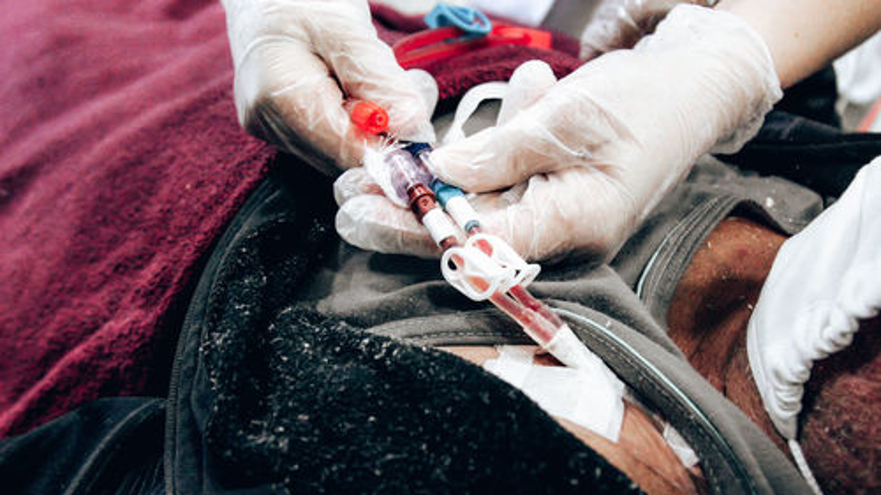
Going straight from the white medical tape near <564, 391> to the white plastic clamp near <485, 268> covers 5.6 cm.
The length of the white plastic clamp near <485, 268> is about 4.0 cm.
